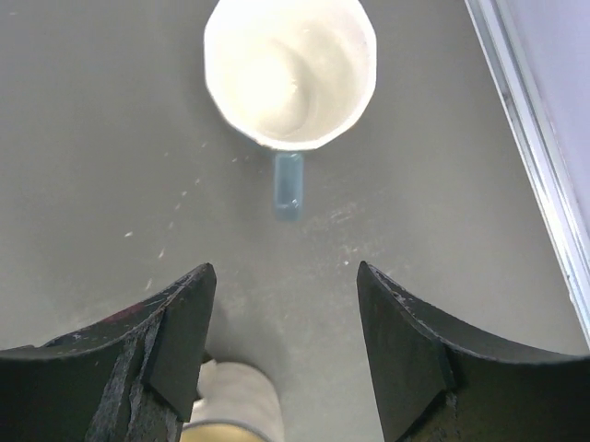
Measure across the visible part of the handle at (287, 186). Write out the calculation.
Real span ≈ 1.5 cm
Endpoints: (274, 186), (302, 186)
Span in pixels = 302 - 274 = 28 px
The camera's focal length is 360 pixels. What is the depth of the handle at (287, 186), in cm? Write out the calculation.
Depth = focal length · real span / span in pixels = 360 · 1.5 / 28 = 19.3 cm
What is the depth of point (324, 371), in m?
0.301
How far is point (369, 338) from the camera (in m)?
0.128
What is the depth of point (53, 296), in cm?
27.7
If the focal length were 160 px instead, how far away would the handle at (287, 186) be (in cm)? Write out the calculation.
Depth = focal length · real span / span in pixels = 160 · 1.5 / 28 = 8.6 cm
